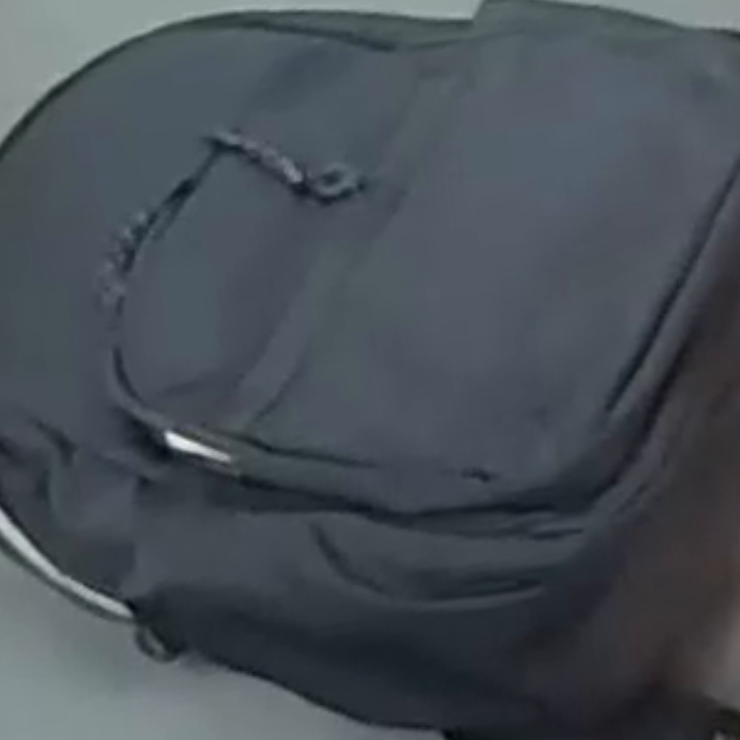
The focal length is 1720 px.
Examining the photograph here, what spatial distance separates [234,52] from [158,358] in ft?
0.64

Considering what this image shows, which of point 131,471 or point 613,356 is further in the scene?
point 131,471

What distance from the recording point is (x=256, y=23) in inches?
32.98

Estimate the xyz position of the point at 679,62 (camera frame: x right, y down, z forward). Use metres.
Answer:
(0.130, -0.130, 0.712)

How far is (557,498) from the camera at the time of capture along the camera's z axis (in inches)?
22.84

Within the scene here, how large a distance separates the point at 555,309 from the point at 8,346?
0.23 meters

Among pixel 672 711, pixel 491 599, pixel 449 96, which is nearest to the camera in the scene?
pixel 491 599

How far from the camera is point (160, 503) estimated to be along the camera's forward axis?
2.164ft

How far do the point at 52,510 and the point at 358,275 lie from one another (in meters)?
0.15

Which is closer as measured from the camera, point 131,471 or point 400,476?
point 400,476

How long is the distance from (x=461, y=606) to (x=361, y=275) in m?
0.17

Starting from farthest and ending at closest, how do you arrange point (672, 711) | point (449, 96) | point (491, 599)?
point (449, 96), point (672, 711), point (491, 599)

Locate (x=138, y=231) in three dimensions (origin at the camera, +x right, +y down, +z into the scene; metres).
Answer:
(-0.099, -0.060, 0.749)

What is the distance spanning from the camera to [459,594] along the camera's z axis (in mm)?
579

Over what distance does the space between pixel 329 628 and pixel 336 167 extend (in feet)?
0.76

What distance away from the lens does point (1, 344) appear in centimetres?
72.1

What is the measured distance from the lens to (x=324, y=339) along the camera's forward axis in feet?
2.23

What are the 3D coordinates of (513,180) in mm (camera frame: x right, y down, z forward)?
(59, -79, 709)

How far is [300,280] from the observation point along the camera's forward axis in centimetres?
71.3

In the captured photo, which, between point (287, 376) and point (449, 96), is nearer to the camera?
point (287, 376)

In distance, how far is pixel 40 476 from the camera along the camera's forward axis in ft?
2.27

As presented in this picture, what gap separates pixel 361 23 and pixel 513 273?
214 millimetres

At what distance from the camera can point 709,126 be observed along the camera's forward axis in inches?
26.70
